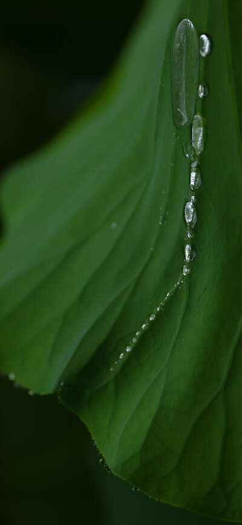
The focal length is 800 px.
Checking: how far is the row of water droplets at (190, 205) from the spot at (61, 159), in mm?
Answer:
32 millimetres
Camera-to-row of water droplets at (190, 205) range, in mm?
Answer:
184 millimetres
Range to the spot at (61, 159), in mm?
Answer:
172 millimetres
